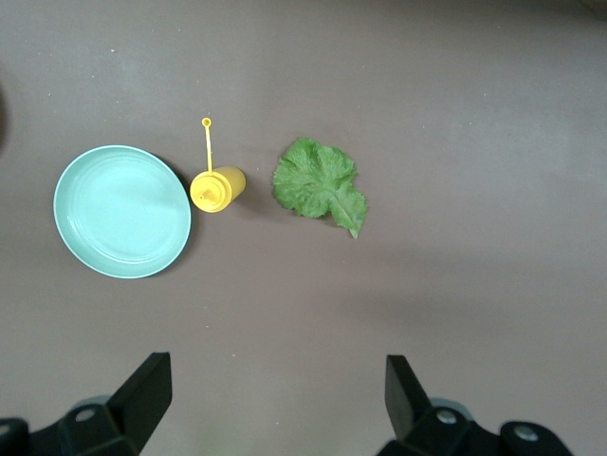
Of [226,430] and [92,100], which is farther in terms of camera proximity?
[226,430]

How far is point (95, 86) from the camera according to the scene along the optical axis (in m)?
0.524

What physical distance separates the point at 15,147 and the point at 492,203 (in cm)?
72.4

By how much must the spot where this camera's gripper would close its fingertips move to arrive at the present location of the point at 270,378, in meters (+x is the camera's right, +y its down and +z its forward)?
(-0.049, 0.193, 0.458)

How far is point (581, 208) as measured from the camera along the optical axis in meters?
0.566

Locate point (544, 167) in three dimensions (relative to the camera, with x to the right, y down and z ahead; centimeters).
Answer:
(36.4, -9.4, 55.3)

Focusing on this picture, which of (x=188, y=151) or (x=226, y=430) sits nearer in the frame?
(x=188, y=151)

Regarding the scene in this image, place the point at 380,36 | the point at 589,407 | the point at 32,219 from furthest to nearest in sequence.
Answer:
the point at 589,407, the point at 32,219, the point at 380,36

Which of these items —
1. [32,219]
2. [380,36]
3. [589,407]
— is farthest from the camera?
[589,407]

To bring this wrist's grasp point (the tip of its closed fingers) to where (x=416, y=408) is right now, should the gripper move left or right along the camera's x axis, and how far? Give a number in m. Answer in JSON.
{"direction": "right", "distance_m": 0.045}

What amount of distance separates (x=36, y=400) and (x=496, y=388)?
79.1 centimetres

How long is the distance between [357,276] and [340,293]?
0.125 ft

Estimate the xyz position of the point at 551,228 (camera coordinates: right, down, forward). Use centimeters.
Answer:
(38.7, -0.2, 57.3)

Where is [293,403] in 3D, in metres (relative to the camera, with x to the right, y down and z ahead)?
(-0.021, 0.300, 0.632)

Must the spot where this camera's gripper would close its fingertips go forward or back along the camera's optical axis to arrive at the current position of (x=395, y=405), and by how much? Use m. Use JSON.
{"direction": "back", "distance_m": 0.034}

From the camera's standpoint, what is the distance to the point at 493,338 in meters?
0.612

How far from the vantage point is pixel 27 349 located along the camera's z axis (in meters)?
0.602

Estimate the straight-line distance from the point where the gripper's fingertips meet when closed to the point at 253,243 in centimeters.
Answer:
41.8

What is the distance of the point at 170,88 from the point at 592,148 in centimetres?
63.2

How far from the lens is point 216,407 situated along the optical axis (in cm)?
63.1

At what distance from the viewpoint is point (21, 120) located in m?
0.530

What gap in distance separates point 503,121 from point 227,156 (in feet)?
1.356

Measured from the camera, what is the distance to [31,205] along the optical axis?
556mm

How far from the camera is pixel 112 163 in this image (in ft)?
1.755

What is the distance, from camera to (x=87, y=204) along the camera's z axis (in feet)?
1.800

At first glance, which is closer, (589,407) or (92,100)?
(92,100)
